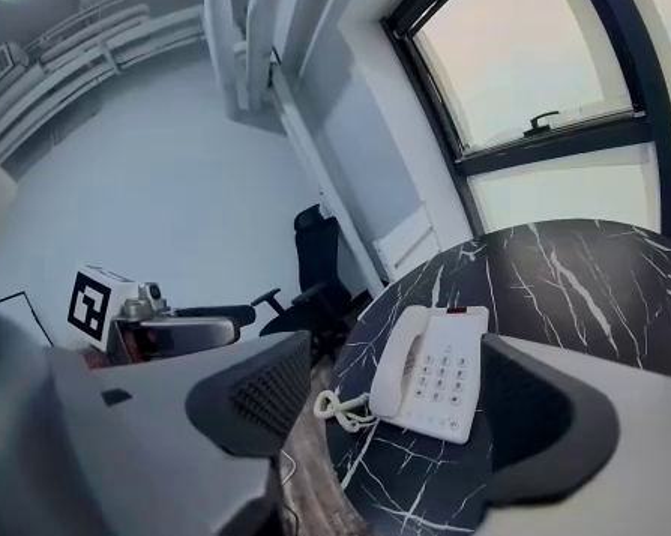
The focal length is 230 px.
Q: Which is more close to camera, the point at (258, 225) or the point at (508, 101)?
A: The point at (508, 101).
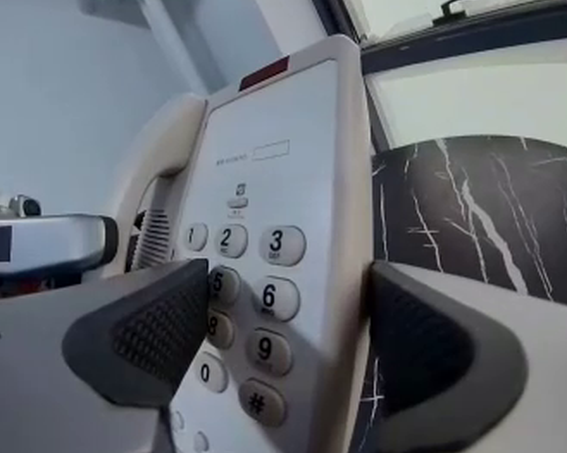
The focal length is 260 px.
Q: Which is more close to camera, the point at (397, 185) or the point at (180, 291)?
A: The point at (180, 291).
